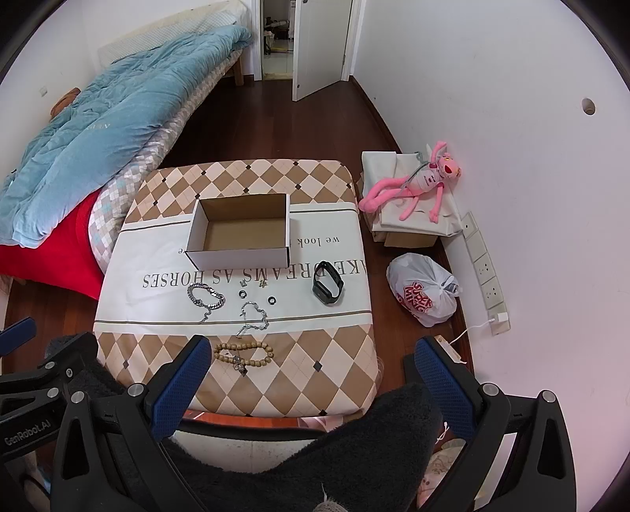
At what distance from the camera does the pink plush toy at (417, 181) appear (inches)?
The z-distance from the camera to the pink plush toy at (417, 181) is 33.7 inches.
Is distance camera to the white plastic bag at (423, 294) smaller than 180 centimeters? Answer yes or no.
Yes
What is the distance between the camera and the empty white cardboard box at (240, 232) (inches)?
In this image, the depth of the empty white cardboard box at (240, 232) is roughly 18.6 inches.
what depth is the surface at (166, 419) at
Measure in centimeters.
Relative to the camera, the surface at (166, 419) sits at a depth of 6.1 centimeters.
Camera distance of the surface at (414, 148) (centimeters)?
The camera sees the surface at (414, 148) at a depth of 107.6 centimeters.
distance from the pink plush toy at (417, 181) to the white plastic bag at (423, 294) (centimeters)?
Measured in 3D, the distance from the pink plush toy at (417, 181) to the white plastic bag at (423, 294) is 44.6 centimeters.
